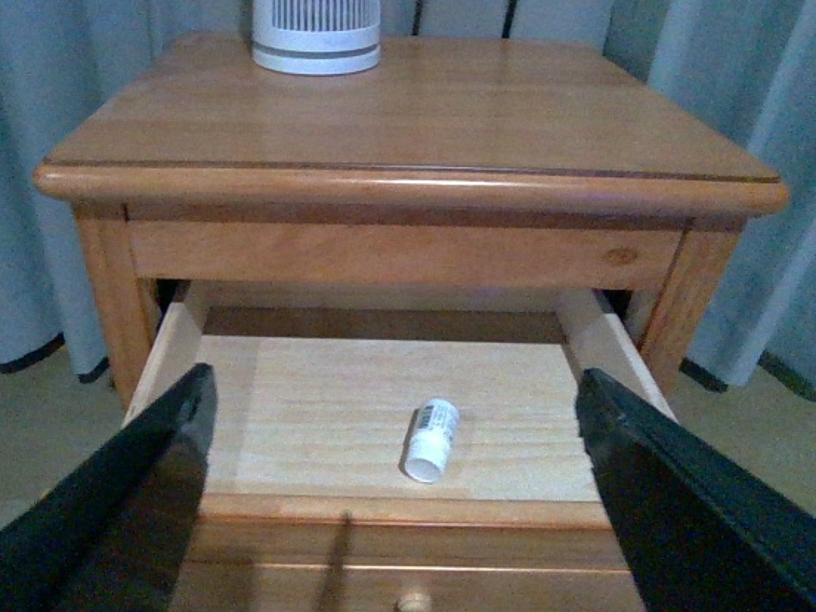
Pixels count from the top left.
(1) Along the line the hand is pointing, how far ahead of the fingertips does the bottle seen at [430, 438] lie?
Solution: I'd say 22.3 cm.
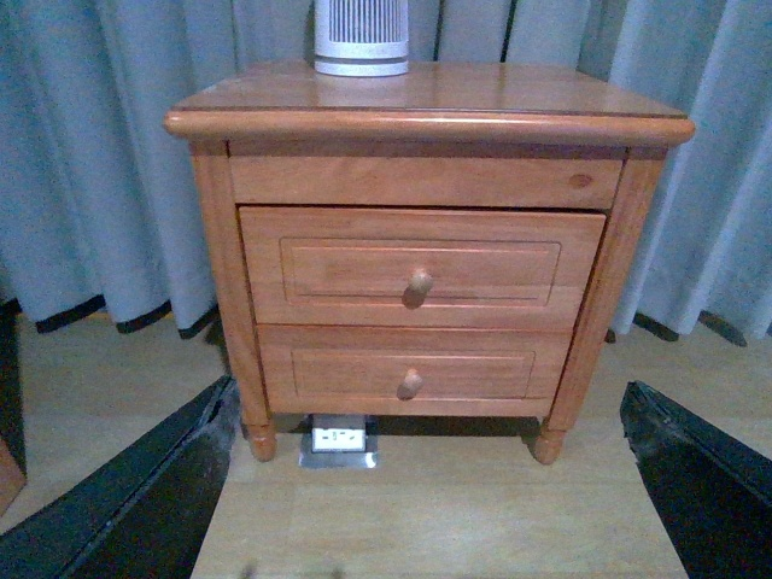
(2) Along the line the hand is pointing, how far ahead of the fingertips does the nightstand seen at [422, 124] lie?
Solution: I'd say 33.3 cm.
